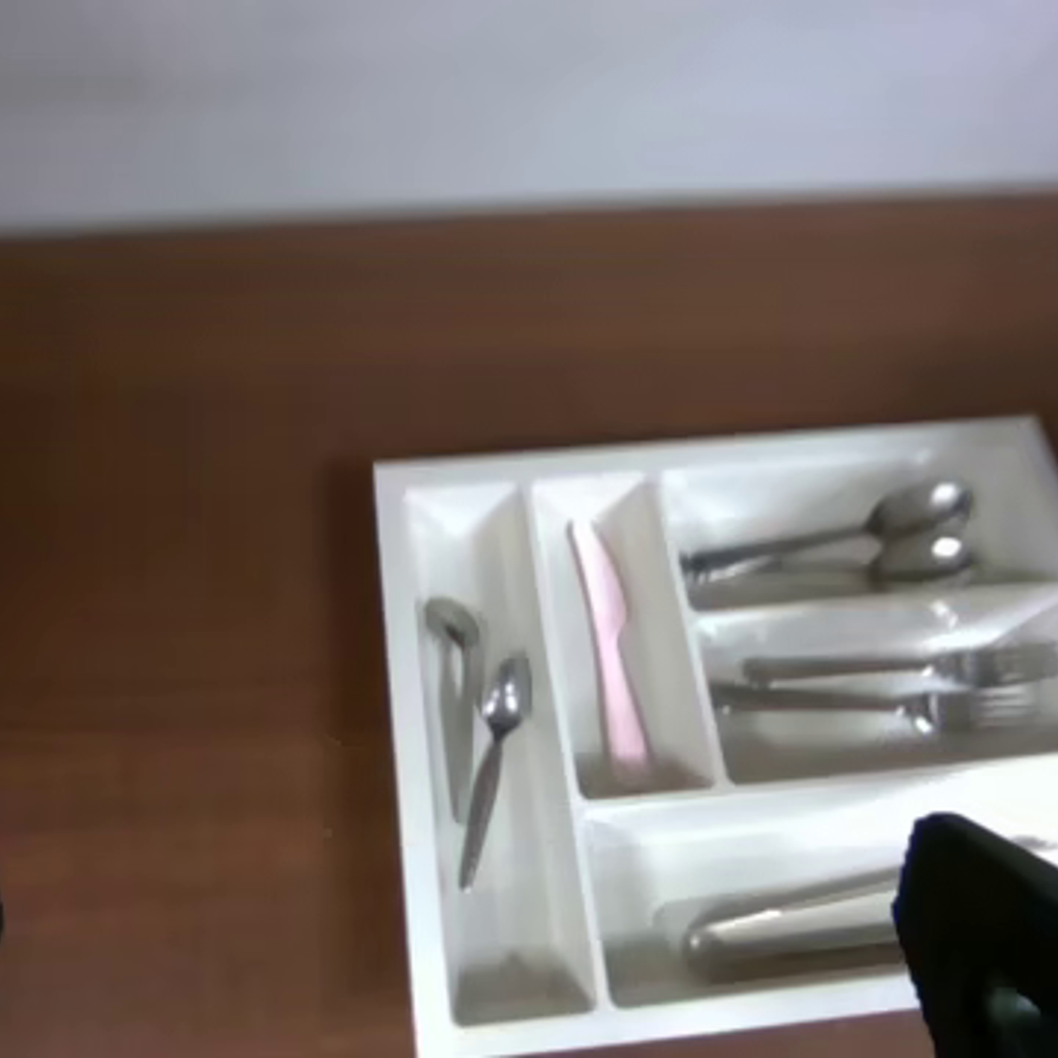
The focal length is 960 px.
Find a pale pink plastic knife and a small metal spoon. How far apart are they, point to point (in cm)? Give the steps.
Pale pink plastic knife: at (606, 601), depth ≈ 60.7 cm
Small metal spoon: at (456, 627), depth ≈ 59.7 cm
Gap across the image ≈ 9.6 cm
Depth gap = 60.7 - 59.7 = 1.0 cm
Distance = √(gap across the image² + depth gap²) = √(9.6² + 1.0²) = 9.7 cm
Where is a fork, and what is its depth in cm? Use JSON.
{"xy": [1003, 662], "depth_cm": 59.2}
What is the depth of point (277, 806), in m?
0.548
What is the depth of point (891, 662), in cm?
58.9
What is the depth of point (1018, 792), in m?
0.535
